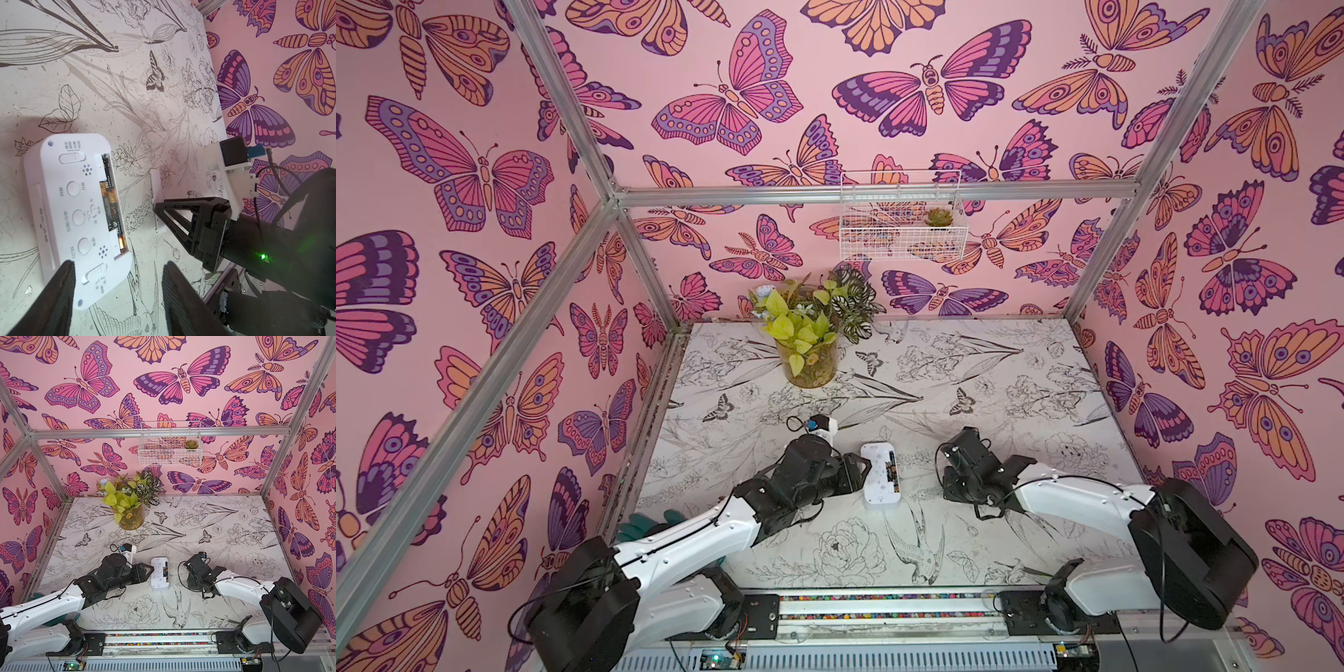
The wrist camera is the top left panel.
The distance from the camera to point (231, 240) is 0.248 meters.
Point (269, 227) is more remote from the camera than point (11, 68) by 0.097 meters.
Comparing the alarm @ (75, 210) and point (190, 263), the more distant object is point (190, 263).
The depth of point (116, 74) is 0.280 meters.
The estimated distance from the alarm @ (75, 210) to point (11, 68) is 0.146 meters.
